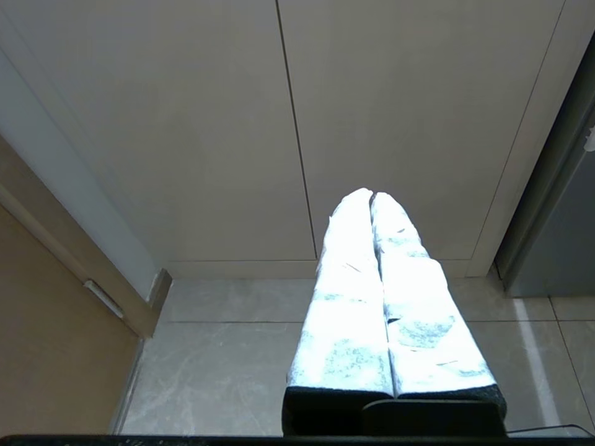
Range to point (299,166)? 94.8cm
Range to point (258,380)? 113.9cm
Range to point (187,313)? 131.7cm
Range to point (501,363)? 105.9cm
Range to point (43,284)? 87.1cm
